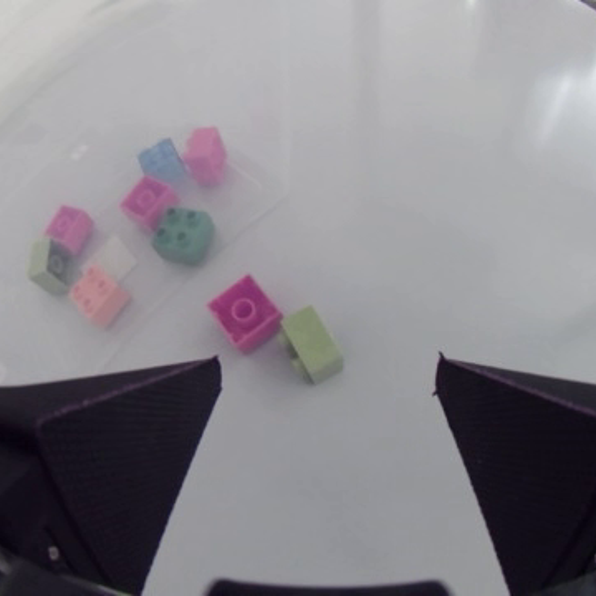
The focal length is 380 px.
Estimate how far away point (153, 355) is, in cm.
21.4
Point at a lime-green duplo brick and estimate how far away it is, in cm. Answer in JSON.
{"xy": [303, 336], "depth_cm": 18.3}
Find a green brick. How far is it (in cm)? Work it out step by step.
Pixel: (182, 237)
Endpoints: (177, 262), (188, 208)
Span in the image = √((188 - 177)² + (262 - 208)²) = 55 px
Real span ≈ 3.6 cm
Depth = focal length · real span / span in the image = 380 · 3.6 / 55 = 24.9 cm
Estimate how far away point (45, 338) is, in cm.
22.2
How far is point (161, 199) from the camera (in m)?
0.238
